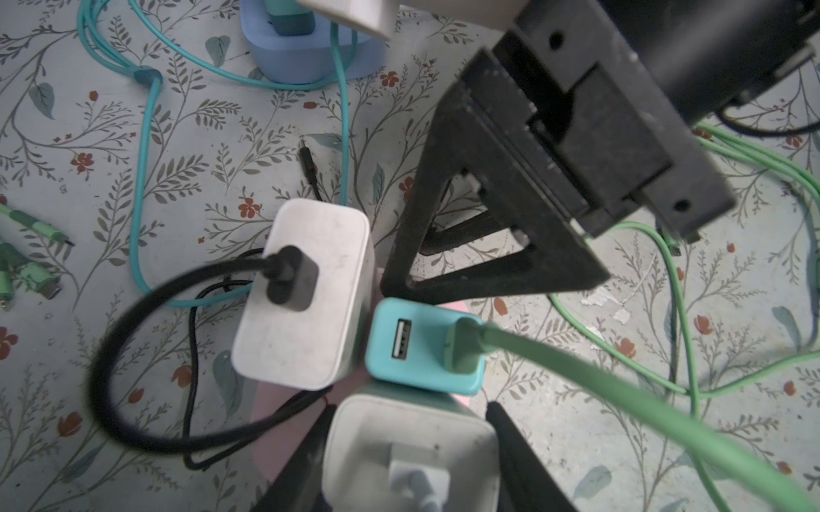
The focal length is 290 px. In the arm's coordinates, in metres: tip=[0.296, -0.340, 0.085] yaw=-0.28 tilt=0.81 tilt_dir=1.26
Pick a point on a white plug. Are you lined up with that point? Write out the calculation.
White plug: at (408, 453)
Spot straight below the gripper: (408, 421)
Offset right in the picture: about 0.000 m
Offset up in the picture: about -0.002 m
Picture right, in the arm's axes = (cos(yaw), sin(yaw)) = (cos(-0.28), sin(-0.28)) = (0.961, -0.276)
Picture up, in the arm's axes = (-sin(yaw), cos(yaw)) = (0.276, 0.961)
Move = offset right * picture right + offset up * picture up = 0.000 * (0.961, -0.276) + (-0.002) * (0.276, 0.961) = (-0.001, -0.002) m
Target = tip + move = (0.296, -0.340) + (-0.001, -0.002) = (0.295, -0.342) m
Distance to move = sqrt((-0.001)^2 + (-0.002)^2) = 0.002 m
Lined up (within 0.02 m)? 0.002 < 0.02, so yes
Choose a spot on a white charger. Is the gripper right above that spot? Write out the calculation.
White charger: at (295, 348)
Spot straight below the gripper: (408, 421)
Offset right in the picture: about -0.034 m
Offset up in the picture: about 0.020 m
Picture right, in the arm's axes = (cos(yaw), sin(yaw)) = (cos(-0.28), sin(-0.28)) = (0.961, -0.276)
Picture up, in the arm's axes = (-sin(yaw), cos(yaw)) = (0.276, 0.961)
Move = offset right * picture right + offset up * picture up = -0.034 * (0.961, -0.276) + 0.020 * (0.276, 0.961) = (-0.027, 0.029) m
Target = tip + move = (0.296, -0.340) + (-0.027, 0.029) = (0.269, -0.311) m
Distance to move = sqrt((-0.027)^2 + 0.029^2) = 0.040 m
Lined up (within 0.02 m)? 0.040 >= 0.02, so no
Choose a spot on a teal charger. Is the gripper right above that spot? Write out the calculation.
Teal charger: at (421, 346)
Spot straight below the gripper: (408, 421)
Offset right in the picture: about 0.004 m
Offset up in the picture: about 0.022 m
Picture right, in the arm's axes = (cos(yaw), sin(yaw)) = (cos(-0.28), sin(-0.28)) = (0.961, -0.276)
Picture up, in the arm's axes = (-sin(yaw), cos(yaw)) = (0.276, 0.961)
Move = offset right * picture right + offset up * picture up = 0.004 * (0.961, -0.276) + 0.022 * (0.276, 0.961) = (0.010, 0.020) m
Target = tip + move = (0.296, -0.340) + (0.010, 0.020) = (0.306, -0.320) m
Distance to move = sqrt(0.010^2 + 0.020^2) = 0.022 m
Lined up (within 0.02 m)? 0.022 >= 0.02, so no
